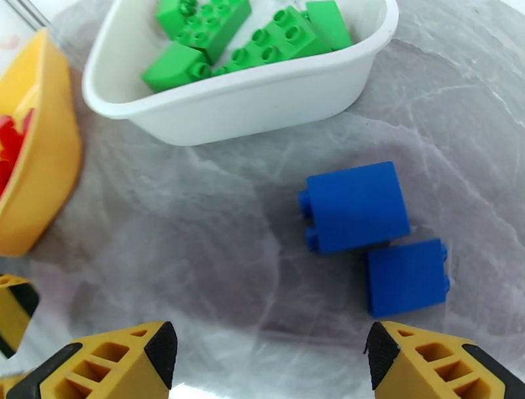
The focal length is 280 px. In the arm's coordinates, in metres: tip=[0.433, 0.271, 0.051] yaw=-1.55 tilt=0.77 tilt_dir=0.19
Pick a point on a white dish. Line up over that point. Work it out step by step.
White dish: pixel (249, 112)
Going straight down, the gripper lands at: (287, 321)
Offset right in the picture ≈ -0.011 m
Offset up in the picture ≈ 0.093 m
Picture right, in the arm's axes = (cos(yaw), sin(yaw)) = (cos(-1.55), sin(-1.55)) = (0.021, -1.000)
Picture up, in the arm's axes = (-sin(yaw), cos(yaw)) = (1.000, 0.021)
Move = offset right * picture right + offset up * picture up = -0.011 * (0.021, -1.000) + 0.093 * (1.000, 0.021) = (0.093, 0.013) m
New position = tip + move = (0.433, 0.271) + (0.093, 0.013) = (0.526, 0.284) m
Distance to move = sqrt(0.093^2 + 0.013^2) = 0.094 m
Lined up already (within 0.02 m)? 0.094 >= 0.02, so no
